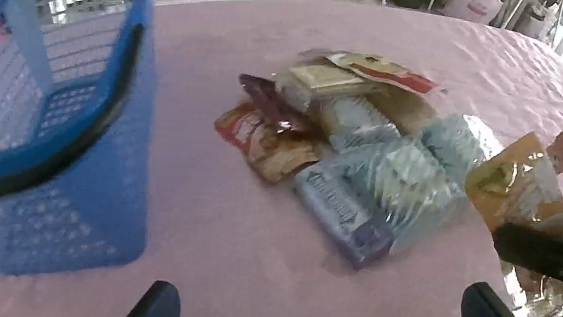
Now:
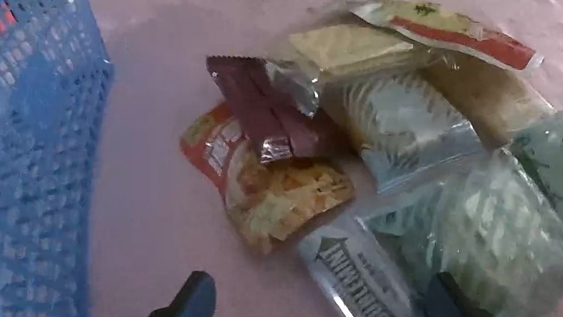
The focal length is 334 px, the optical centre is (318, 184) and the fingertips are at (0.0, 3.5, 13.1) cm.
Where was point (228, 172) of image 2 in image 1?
[251, 140]
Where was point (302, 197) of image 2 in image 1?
[298, 153]
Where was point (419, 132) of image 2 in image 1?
[363, 125]
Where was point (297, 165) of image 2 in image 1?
[293, 138]
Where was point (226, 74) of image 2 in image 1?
[252, 86]
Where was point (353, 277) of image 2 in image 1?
[328, 189]
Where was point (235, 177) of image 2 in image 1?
[257, 142]
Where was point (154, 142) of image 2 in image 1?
[193, 125]
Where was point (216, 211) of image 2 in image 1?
[241, 162]
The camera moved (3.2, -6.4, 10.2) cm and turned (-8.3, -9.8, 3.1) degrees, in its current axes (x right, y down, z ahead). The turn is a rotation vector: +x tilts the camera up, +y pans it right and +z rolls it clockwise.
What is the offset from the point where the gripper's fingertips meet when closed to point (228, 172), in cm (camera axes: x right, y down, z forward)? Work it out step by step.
Same point in image 1: (251, 140)
Lens distortion: small
Corrected for the turn = (251, 140) rotated by (8.3, 9.8, -3.1) degrees = (304, 93)
Disparity in y = 93 - 172 = -79 px
Pixels from centre = 93 - 184 = -91 px
Depth = (focal length × move down - pixels from centre × move ahead) / disparity = (334 × (-6.4) - (-91) × 10.2) / (-79) = (-2137.6 - (-928.2)) / (-79) = -1209.4 / (-79) = 15.3 cm
Right of the camera = (x - centre x) × depth / focal length = (228 - 318) × 15.3 / 334 = -4.1 cm
Down from the camera = (y - centre y) × depth / focal length = (172 - 184) × 15.3 / 334 = -0.5 cm
From the fingertips = (right, down, depth) - fingertips = (-4.1, -0.5, 15.3) - (0.0, 3.5, 13.1) = (-4.1, -4.0, 2.2) cm
Would the fingertips close on that exact spot? no
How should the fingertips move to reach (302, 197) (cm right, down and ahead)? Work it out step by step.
Same point in image 1: (298, 153)
Lens distortion: small
Corrected for the turn = (298, 153) rotated by (8.3, 9.8, -3.1) degrees = (353, 102)
Disparity in y = 102 - 197 = -95 px
Pixels from centre = 102 - 184 = -82 px
Depth = (focal length × move down - pixels from centre × move ahead) / disparity = (334 × (-6.4) - (-82) × 10.2) / (-95) = (-2137.6 - (-836.4)) / (-95) = -1301.2 / (-95) = 13.7 cm
Right of the camera = (x - centre x) × depth / focal length = (302 - 318) × 13.7 / 334 = -0.7 cm
Down from the camera = (y - centre y) × depth / focal length = (197 - 184) × 13.7 / 334 = 0.5 cm
From the fingertips = (right, down, depth) - fingertips = (-0.7, 0.5, 13.7) - (0.0, 3.5, 13.1) = (-0.7, -3.0, 0.6) cm
Would the fingertips close on that exact spot? no
